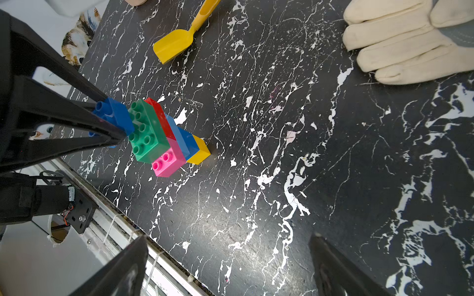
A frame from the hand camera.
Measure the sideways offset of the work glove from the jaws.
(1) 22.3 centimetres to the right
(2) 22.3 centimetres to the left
(1)
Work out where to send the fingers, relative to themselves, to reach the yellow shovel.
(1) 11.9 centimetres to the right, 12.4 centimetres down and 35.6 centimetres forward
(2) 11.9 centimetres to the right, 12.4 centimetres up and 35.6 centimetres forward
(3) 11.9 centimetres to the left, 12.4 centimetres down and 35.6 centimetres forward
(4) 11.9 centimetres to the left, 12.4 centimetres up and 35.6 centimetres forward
(4)
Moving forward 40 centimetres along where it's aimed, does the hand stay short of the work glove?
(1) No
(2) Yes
(1)
